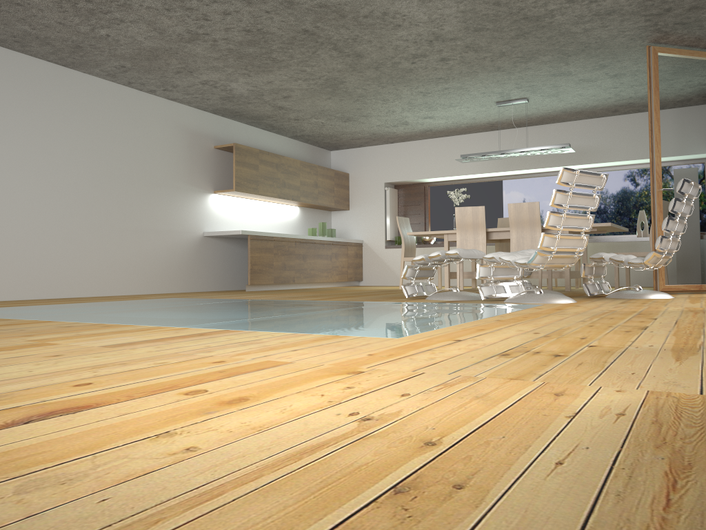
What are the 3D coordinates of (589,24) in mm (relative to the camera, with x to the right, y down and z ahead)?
(2132, -1998, 5502)

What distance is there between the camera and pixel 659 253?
5.06m

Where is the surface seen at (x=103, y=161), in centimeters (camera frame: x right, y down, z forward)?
(-281, -96, 688)

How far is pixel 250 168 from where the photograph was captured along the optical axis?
28.0ft

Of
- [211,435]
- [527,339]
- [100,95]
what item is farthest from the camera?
[100,95]

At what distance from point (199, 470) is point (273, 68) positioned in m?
6.28

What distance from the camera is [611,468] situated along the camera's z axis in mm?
758

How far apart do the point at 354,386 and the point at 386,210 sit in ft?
30.8

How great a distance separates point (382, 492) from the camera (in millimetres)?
682

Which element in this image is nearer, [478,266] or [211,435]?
[211,435]

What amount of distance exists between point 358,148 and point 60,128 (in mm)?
5486

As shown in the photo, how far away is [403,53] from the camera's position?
6187 millimetres

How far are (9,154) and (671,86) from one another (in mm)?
6505

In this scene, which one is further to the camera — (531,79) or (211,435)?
(531,79)

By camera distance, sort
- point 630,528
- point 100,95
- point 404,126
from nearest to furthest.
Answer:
point 630,528
point 100,95
point 404,126

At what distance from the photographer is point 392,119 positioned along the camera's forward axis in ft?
29.2

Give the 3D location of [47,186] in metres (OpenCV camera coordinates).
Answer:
(-3.14, -0.62, 6.28)

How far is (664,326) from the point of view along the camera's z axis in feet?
8.55

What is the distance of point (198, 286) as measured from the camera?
8.12m

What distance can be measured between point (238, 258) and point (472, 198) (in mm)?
4046

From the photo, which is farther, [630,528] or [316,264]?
[316,264]

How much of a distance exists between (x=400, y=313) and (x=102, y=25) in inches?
153

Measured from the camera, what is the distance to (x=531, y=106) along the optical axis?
8.24m
